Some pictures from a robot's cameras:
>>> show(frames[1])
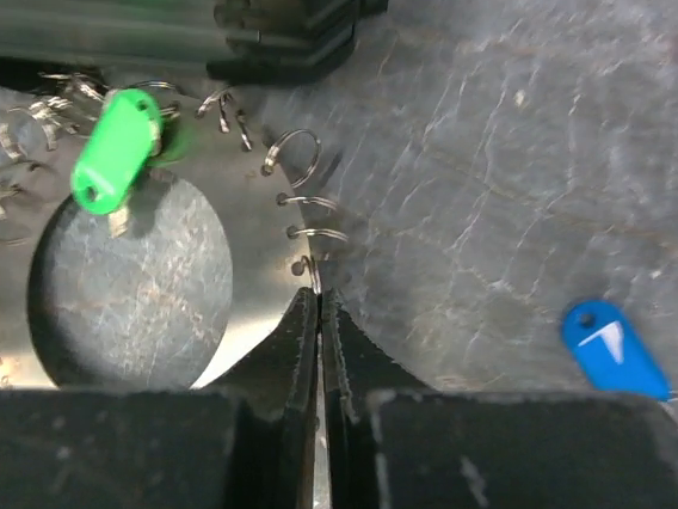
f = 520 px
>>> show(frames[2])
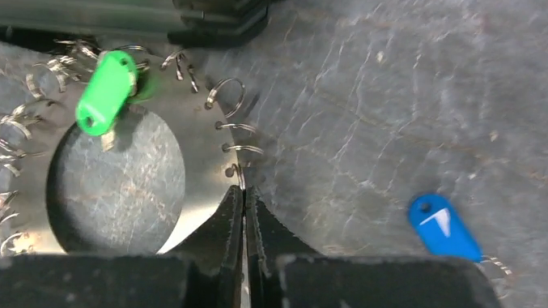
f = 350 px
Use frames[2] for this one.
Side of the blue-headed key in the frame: right.
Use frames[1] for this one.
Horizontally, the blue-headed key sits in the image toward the right.
